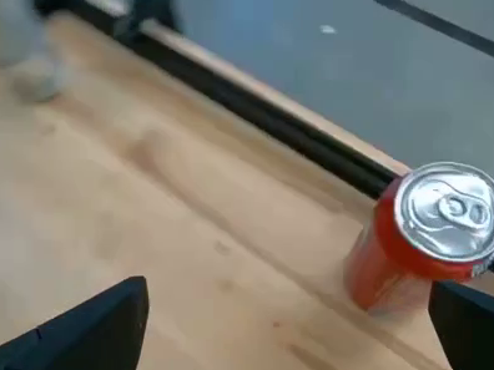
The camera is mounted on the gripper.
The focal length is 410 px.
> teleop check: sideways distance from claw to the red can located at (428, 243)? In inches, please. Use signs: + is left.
-2.6
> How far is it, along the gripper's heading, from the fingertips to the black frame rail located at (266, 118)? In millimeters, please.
275
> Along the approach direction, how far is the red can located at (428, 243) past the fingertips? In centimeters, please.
7.6
